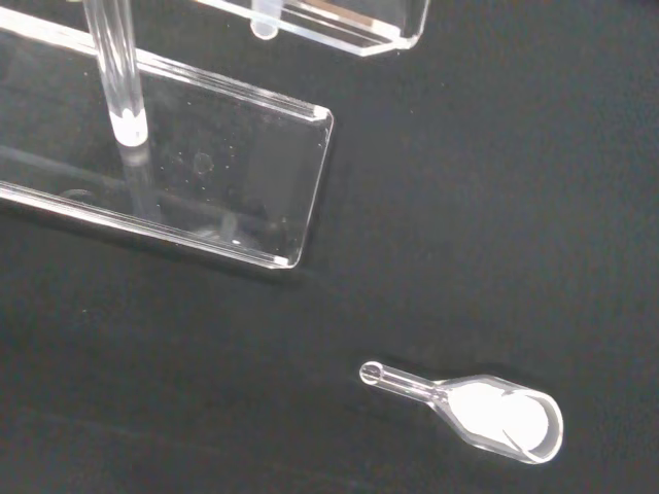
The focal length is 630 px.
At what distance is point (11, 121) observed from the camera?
0.322 m

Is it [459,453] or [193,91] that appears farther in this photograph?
[193,91]

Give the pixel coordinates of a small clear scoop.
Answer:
(485, 409)

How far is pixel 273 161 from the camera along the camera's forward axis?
0.347 metres

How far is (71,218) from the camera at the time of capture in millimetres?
315

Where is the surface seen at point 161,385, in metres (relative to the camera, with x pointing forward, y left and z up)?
(0.301, 0.081, -0.066)

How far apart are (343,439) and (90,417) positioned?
0.119m

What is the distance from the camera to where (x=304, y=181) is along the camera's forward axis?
347mm

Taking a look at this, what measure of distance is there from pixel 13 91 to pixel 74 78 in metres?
0.030

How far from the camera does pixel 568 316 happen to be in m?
0.358

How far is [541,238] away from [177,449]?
231 millimetres

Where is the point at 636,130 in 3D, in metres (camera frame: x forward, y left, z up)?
(0.408, -0.196, 0.076)

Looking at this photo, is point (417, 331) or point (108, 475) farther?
point (417, 331)

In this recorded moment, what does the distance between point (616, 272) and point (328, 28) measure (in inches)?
10.94

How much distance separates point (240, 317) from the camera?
12.54 inches

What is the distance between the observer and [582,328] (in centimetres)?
35.8

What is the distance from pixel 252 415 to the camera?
30.6cm
